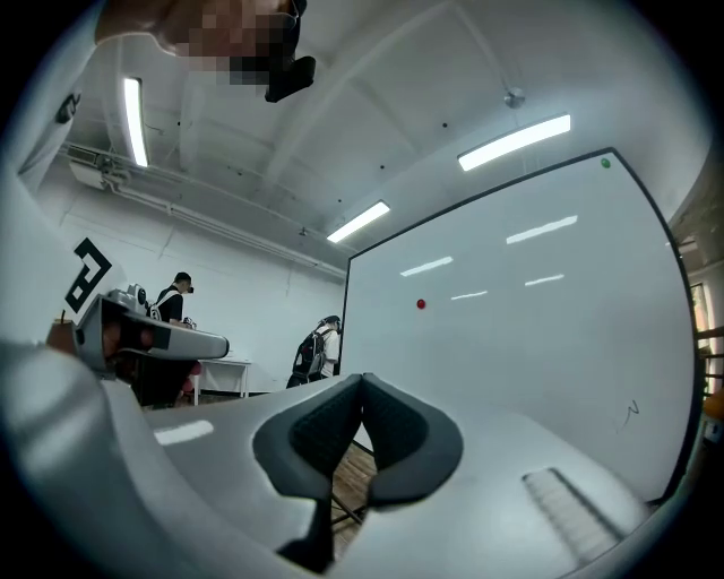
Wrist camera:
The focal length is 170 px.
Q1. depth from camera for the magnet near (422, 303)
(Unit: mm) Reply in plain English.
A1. Relative to the camera, the magnet near (422, 303) sits at a depth of 522 millimeters.

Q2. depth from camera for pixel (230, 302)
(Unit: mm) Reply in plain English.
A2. Relative to the camera, pixel (230, 302) sits at a depth of 2426 millimeters.

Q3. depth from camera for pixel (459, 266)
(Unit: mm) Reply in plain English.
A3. Relative to the camera, pixel (459, 266) sits at a depth of 455 millimeters.

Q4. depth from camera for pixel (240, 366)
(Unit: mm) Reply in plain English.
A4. Relative to the camera, pixel (240, 366) sits at a depth of 2299 millimeters.

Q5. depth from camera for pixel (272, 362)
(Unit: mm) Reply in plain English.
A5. Relative to the camera, pixel (272, 362) sits at a depth of 2700 millimeters.

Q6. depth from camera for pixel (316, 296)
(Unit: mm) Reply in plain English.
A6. Relative to the camera, pixel (316, 296) sits at a depth of 3500 millimeters.

